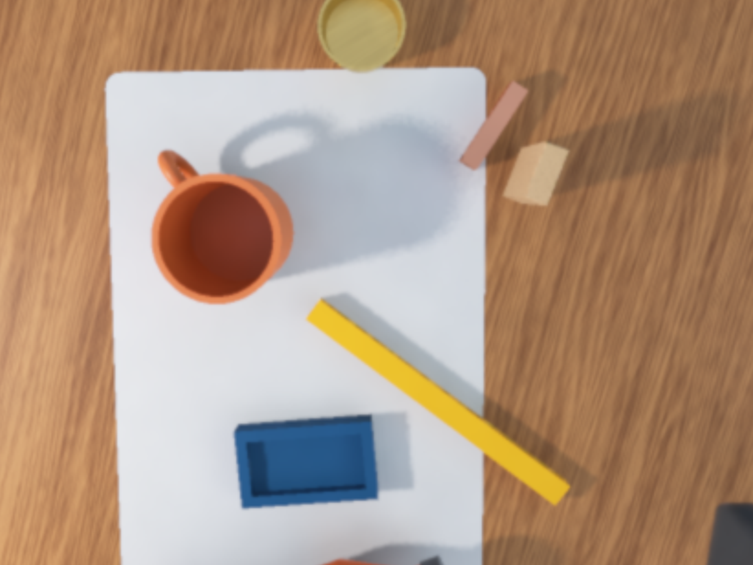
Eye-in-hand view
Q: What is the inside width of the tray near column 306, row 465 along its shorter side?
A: 4cm
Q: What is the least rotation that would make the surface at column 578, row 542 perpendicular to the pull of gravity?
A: 0°
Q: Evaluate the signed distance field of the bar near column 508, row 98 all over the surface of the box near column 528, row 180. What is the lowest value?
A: 2cm
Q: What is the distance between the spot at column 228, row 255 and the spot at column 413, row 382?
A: 15cm
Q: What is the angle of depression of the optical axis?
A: 82°
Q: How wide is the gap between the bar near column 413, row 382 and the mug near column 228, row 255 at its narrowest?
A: 3cm
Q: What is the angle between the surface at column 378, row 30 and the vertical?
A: 90°
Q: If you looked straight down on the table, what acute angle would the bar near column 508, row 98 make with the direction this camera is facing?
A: 36°
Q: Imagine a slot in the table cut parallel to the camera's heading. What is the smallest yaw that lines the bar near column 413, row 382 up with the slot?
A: 50°
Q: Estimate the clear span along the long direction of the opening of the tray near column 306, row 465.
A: 8cm
